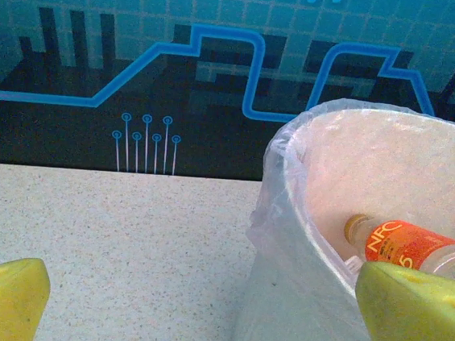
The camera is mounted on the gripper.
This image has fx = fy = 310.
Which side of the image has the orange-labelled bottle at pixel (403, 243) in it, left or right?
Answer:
Right
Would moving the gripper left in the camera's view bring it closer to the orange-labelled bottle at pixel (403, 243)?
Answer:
No
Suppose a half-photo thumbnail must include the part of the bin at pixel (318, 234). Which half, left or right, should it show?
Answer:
Right
